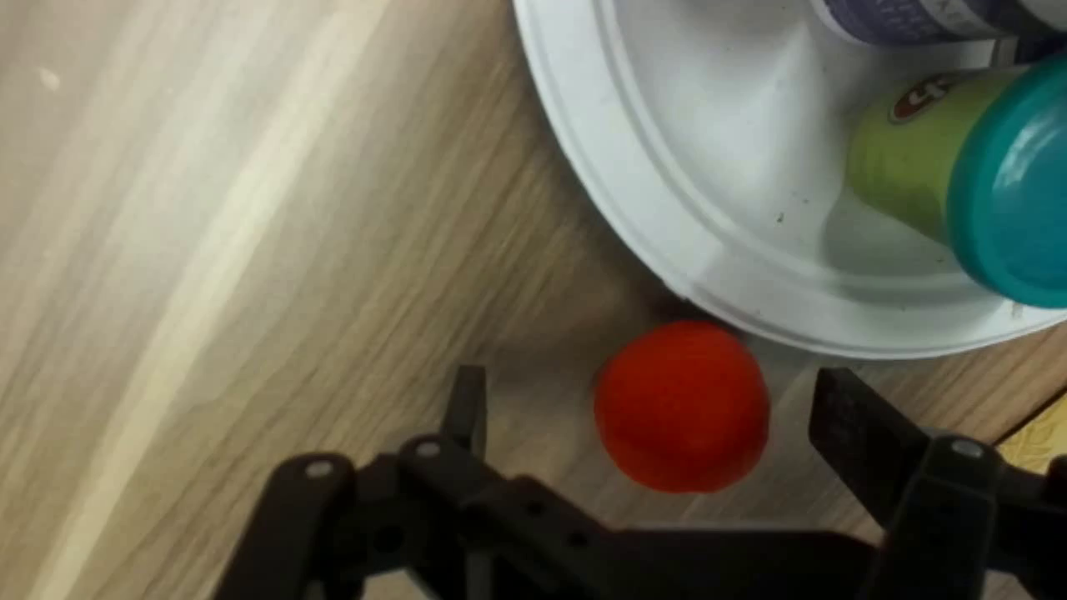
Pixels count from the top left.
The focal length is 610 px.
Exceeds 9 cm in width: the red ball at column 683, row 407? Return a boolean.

false

